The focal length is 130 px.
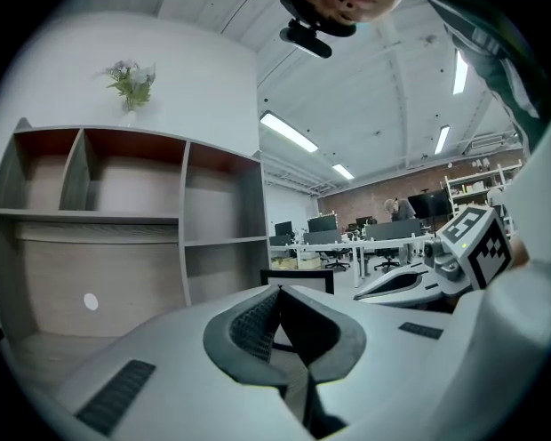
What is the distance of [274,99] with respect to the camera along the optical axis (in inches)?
91.48

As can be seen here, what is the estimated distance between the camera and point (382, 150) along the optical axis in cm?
385.9

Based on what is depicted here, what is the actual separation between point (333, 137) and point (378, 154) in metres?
2.290

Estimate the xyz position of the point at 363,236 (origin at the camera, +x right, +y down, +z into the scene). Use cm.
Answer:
(233.8, 43.8, 312.9)

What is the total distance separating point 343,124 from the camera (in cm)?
301.2

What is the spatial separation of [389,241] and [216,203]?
335.5 centimetres

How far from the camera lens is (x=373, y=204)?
5809 mm

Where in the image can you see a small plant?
(129,81)

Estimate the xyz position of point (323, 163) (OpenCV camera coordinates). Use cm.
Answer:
(186.4, -227.4, 486.2)

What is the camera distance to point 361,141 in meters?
3.594

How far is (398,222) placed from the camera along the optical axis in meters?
2.383

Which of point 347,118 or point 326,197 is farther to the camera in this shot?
point 326,197

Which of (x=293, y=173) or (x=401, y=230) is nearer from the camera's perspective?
(x=401, y=230)

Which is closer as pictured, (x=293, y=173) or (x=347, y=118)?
(x=347, y=118)

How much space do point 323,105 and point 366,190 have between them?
17.169 ft

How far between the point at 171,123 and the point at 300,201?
677.5 cm

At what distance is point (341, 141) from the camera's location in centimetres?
370.4

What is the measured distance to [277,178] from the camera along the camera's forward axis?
5808 millimetres
